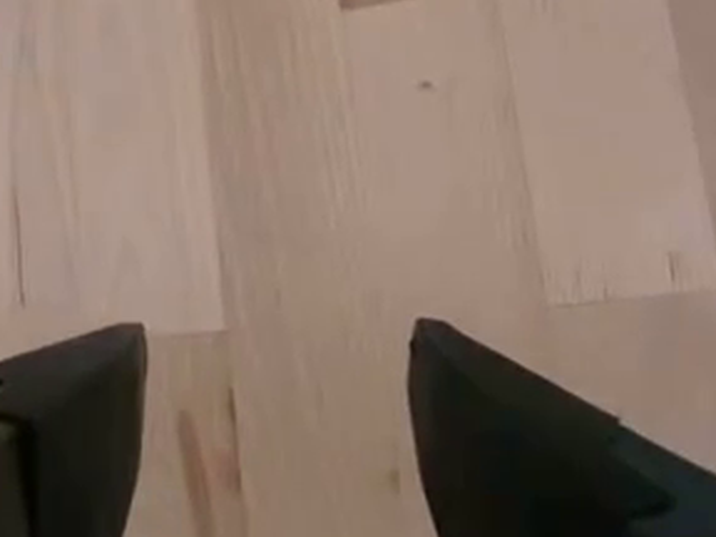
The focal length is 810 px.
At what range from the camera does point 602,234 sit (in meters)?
0.247

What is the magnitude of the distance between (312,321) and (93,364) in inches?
6.51

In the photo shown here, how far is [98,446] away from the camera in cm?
7.4

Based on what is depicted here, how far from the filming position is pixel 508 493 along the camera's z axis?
3.26 inches

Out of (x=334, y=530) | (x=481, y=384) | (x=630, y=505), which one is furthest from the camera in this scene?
(x=334, y=530)

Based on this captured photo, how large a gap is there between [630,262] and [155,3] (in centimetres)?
16.8

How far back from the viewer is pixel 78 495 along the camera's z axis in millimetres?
68

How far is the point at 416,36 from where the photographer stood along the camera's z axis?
25.5cm

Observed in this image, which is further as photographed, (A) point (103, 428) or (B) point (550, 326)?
(B) point (550, 326)

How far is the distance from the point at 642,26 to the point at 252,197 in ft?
0.413

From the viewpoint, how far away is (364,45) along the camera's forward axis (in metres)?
0.255

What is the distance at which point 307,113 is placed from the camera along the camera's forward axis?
25.4cm

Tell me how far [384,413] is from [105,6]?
16.3 cm

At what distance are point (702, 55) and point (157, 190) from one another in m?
0.166

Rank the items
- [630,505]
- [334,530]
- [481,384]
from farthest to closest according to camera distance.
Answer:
[334,530] → [481,384] → [630,505]

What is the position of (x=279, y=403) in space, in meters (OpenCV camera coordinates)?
(-0.025, 0.041, 0.246)

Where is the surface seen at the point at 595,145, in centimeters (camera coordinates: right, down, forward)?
(6.7, -3.6, 24.9)

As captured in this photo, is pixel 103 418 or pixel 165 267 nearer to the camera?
pixel 103 418

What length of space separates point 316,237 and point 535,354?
0.071m

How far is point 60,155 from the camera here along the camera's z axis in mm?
257

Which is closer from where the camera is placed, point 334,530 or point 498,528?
point 498,528

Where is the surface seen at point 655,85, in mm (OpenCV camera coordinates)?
(84, -53, 250)

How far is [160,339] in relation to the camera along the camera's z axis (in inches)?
9.84
